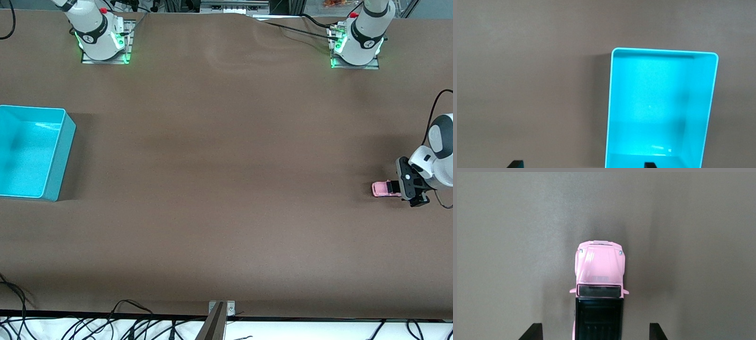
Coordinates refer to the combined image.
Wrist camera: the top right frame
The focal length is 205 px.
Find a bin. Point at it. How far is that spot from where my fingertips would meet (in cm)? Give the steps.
Where the fingertips would meet: pixel (585, 165), depth ≈ 16.4 cm
Bin: pixel (703, 116), depth ≈ 50.2 cm
Forward = object depth - fingertip depth = 50.2 - 16.4 = 33.8 cm
Right of the fingertips ≈ 26.9 cm
Down from the fingertips ≈ 0.4 cm
Straight-line distance = sqrt(forward^2 + right^2 + down^2) = sqrt(33.8^2 + 26.9^2 + 0.4^2) = 43.2 cm
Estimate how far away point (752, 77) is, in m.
0.562
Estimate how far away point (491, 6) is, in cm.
53.2
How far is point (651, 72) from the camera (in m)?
0.562
